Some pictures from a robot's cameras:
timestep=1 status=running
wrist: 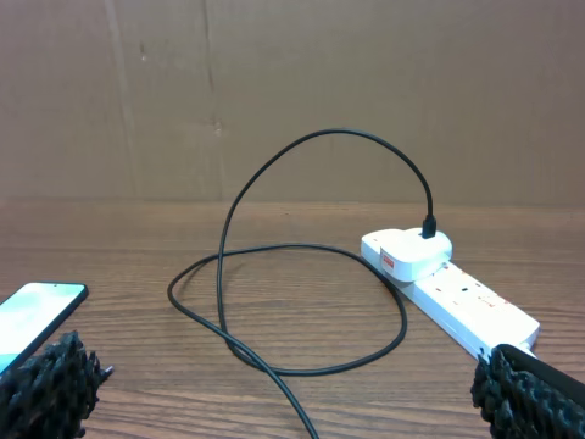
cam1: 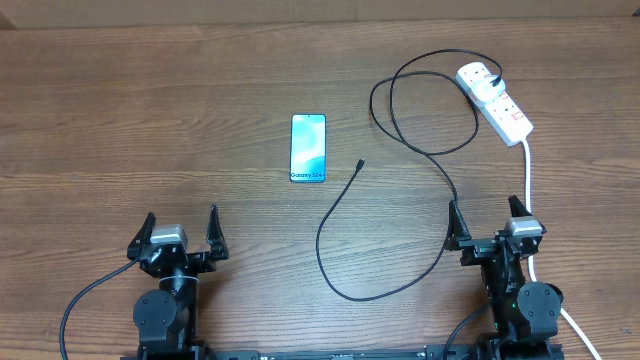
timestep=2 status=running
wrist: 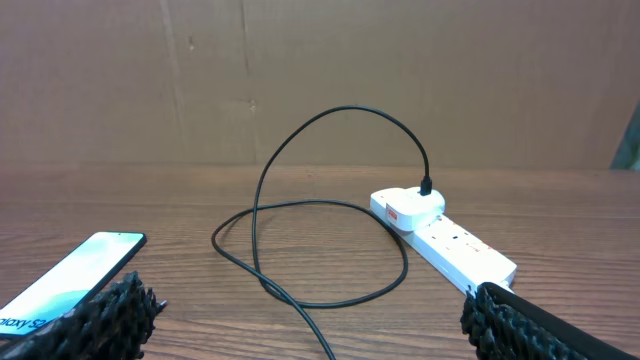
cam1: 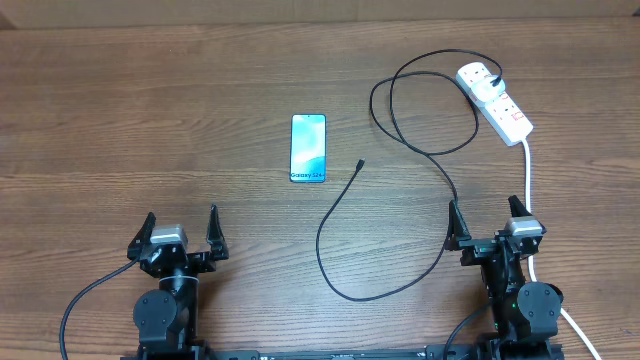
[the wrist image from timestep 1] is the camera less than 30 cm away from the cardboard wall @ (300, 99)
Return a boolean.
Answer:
False
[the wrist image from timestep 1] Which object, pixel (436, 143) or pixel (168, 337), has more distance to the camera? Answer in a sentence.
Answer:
Between pixel (436, 143) and pixel (168, 337), the greater distance from the camera belongs to pixel (436, 143).
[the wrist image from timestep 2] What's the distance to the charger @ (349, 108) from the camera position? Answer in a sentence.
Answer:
Along the camera's viewing axis, the charger @ (349, 108) is 57 cm out.
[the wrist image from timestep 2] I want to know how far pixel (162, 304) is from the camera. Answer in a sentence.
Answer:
The distance from the camera to pixel (162, 304) is 32 cm.
